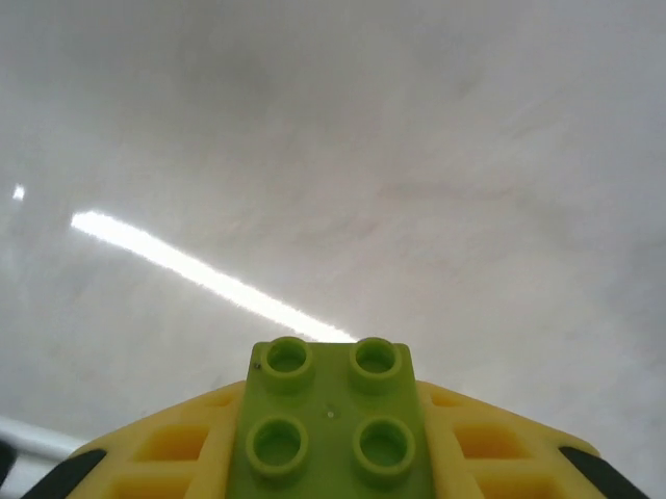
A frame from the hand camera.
The surface at 548,337 sits 22.3 centimeters from the camera.
The distance from the camera to the surface at 19,94 is 13.3 centimeters.
In this photo, of the surface at 665,175 and the surface at 154,124, the one closer to the camera is the surface at 154,124.
In the depth comparison of the surface at 598,420 and the surface at 131,301, the closer one is the surface at 131,301.
distance from the surface at 19,94 to the surface at 548,337 is roughly 26.1 centimeters
